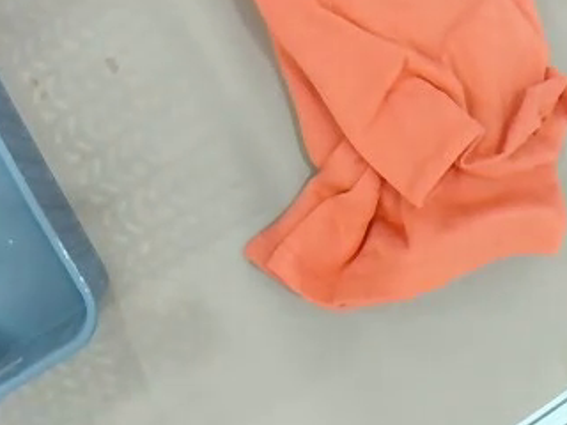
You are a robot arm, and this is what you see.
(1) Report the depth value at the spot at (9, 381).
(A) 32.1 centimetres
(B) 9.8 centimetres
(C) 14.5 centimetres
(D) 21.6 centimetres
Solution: A
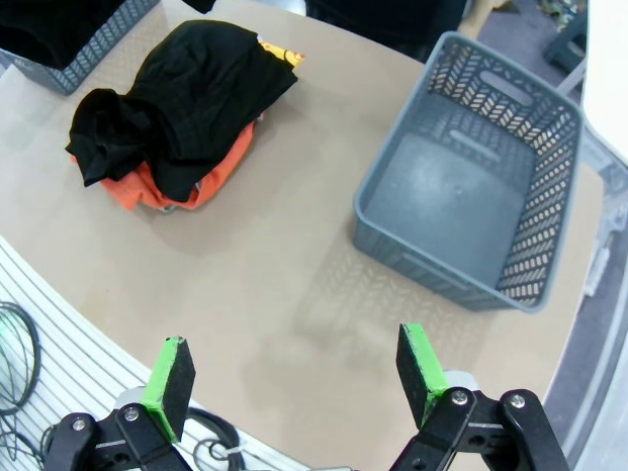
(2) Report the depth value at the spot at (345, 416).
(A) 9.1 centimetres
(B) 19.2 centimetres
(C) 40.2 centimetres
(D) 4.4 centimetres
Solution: C
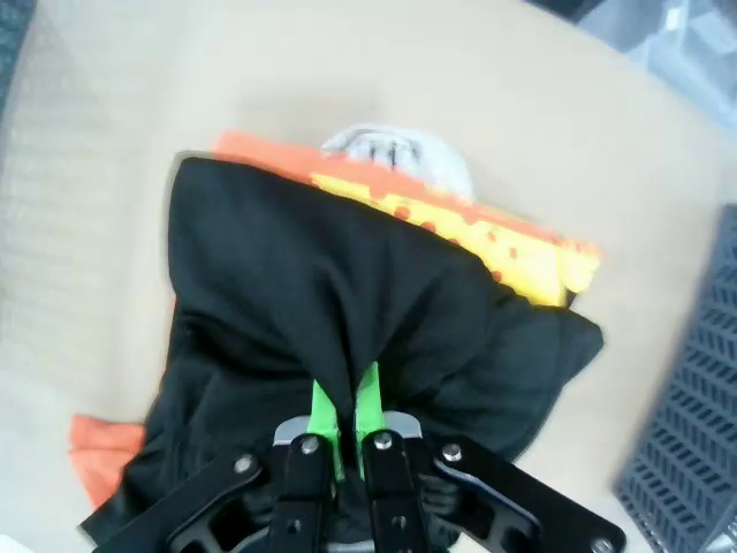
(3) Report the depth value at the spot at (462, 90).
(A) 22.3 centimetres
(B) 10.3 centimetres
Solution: A
